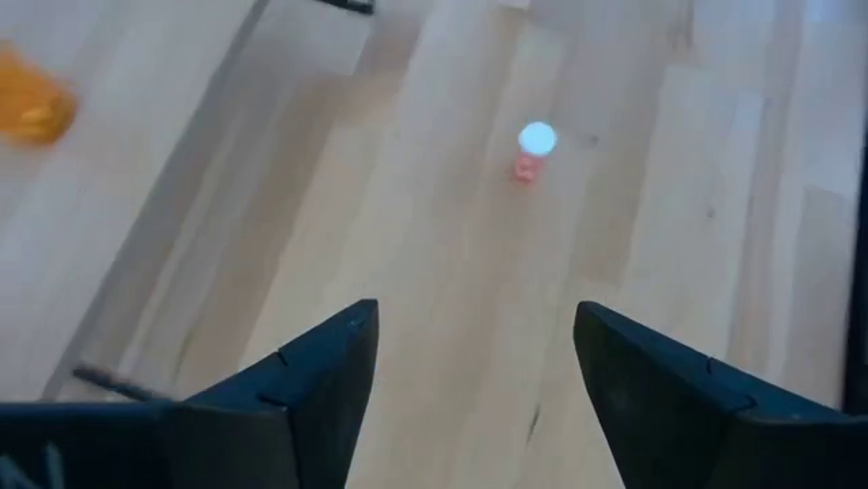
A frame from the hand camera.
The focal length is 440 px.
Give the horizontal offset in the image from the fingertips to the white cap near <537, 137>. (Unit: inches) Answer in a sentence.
The left-right offset of the white cap near <537, 137> with respect to the end effector is 2.6 inches right.

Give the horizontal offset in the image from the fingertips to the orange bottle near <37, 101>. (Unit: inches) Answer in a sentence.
The left-right offset of the orange bottle near <37, 101> with respect to the end effector is 8.7 inches left.

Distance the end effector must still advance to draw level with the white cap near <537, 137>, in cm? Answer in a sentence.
Along the tool axis, the white cap near <537, 137> sits beyond the tool tip by 25.4 centimeters.

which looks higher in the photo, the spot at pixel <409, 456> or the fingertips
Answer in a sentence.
The fingertips are higher in the photo.

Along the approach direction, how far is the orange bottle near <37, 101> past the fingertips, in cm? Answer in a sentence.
Measured along the approach axis, the fingertips are short of the orange bottle near <37, 101> by 14.5 centimeters.

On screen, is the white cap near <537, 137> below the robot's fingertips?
No.

